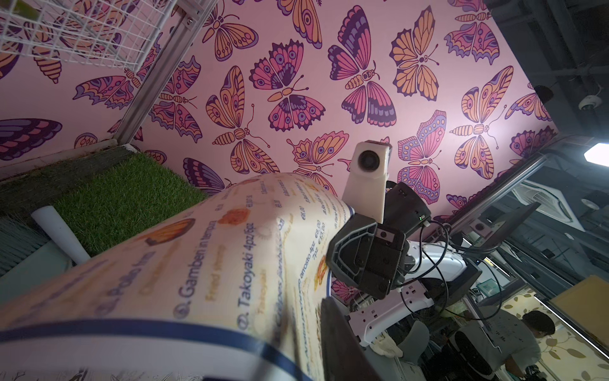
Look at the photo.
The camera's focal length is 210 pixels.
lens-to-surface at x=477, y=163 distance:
72.8 centimeters.
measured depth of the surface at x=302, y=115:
65.7 centimeters.
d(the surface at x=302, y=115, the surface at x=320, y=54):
16.3 centimeters.
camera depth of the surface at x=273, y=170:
71.6 centimeters.
